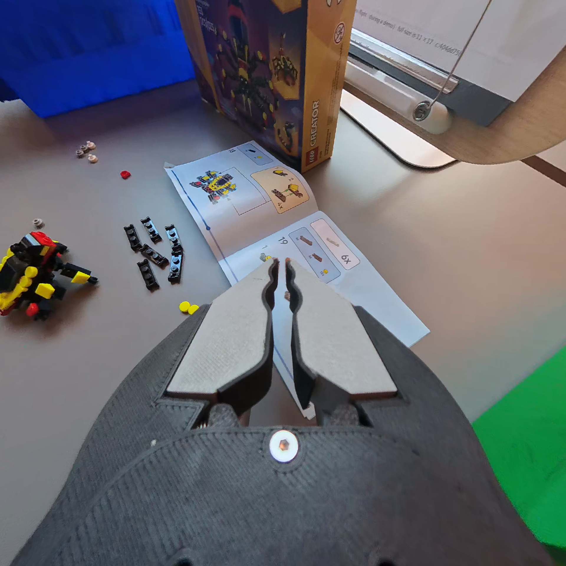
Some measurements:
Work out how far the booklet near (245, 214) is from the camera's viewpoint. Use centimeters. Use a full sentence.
Relative to the camera, the booklet near (245, 214) sits at a depth of 20.0 cm.
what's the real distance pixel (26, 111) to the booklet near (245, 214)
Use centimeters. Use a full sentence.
The distance of pixel (26, 111) from the booklet near (245, 214) is about 37.0 cm.
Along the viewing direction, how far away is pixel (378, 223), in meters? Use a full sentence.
Pixel (378, 223) appears at a camera distance of 0.212 m.
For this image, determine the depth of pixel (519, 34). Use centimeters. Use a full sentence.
From where the picture was taken, pixel (519, 34) is about 13.7 cm away.
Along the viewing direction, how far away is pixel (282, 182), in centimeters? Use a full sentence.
Pixel (282, 182) sits 21.3 cm from the camera.
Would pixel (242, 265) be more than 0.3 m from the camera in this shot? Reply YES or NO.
NO
